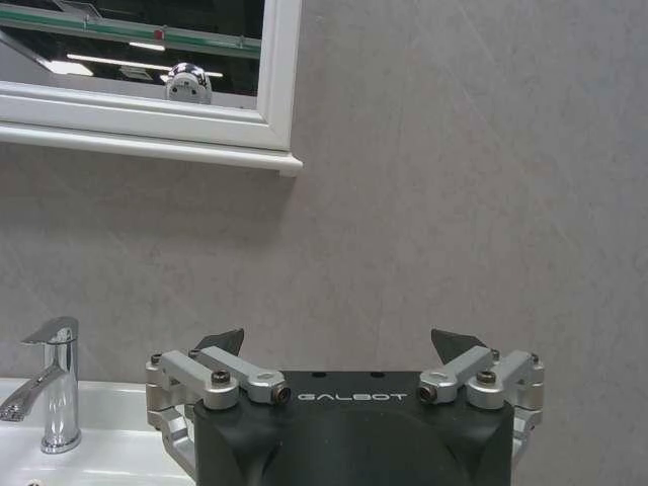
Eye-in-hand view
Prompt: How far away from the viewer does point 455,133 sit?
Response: ~26.9in.

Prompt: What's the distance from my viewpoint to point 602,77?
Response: ~27.9in.

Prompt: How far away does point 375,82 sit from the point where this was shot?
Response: ~25.9in.

